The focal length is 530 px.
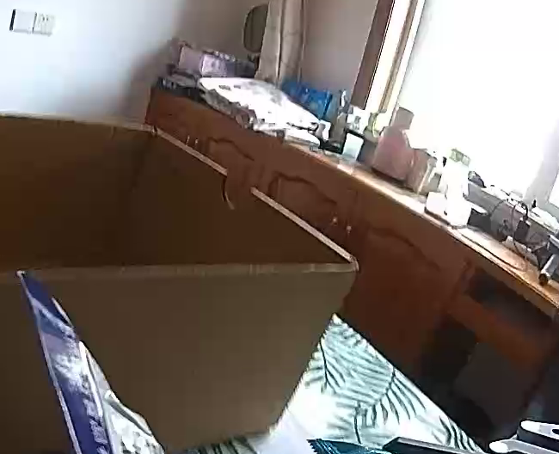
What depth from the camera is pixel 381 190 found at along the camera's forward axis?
148.8 cm

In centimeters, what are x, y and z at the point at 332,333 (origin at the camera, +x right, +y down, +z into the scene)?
(5.0, 9.5, 47.9)

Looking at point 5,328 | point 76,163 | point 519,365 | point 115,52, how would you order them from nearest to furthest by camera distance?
point 5,328 < point 76,163 < point 519,365 < point 115,52

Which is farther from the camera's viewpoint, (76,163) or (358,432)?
(76,163)

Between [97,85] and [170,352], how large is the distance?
6.829 feet

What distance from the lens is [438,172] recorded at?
169.5 cm

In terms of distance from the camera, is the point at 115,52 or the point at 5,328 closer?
the point at 5,328

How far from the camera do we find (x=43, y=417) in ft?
0.615

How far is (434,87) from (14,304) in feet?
6.555

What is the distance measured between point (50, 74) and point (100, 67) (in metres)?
0.217

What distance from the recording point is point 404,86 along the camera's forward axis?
202.2 cm

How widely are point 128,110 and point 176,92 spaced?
0.257m

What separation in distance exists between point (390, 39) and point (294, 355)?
6.180 feet

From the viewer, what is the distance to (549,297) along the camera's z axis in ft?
3.774

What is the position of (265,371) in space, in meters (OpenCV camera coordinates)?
(-0.006, 0.076, 0.274)

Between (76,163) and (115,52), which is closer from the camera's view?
(76,163)

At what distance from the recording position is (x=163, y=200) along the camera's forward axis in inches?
16.07

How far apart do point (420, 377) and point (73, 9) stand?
1.789 meters

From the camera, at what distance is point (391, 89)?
2.018m

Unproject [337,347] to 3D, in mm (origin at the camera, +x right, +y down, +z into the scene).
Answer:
(53, 104, 459)

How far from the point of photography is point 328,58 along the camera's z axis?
208.8 cm

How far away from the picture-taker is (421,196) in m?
1.675

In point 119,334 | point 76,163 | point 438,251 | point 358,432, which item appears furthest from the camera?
point 438,251
